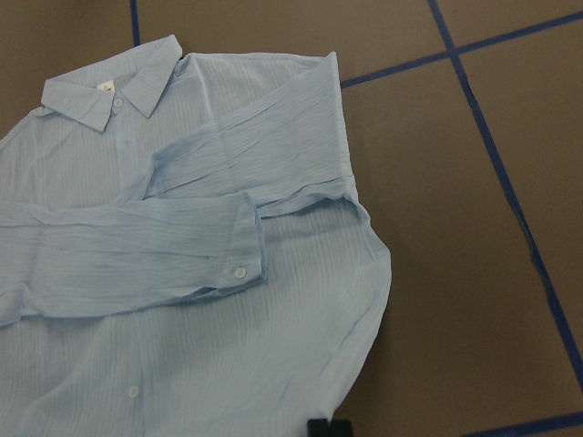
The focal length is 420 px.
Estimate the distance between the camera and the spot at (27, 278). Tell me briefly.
Close to 0.513 metres.
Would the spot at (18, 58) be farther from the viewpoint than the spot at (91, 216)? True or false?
True.
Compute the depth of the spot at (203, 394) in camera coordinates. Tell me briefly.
0.429 metres or so.
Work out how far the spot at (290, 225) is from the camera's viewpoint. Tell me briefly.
About 0.473 metres from the camera.
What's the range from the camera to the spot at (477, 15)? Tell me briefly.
That's 0.512 metres.
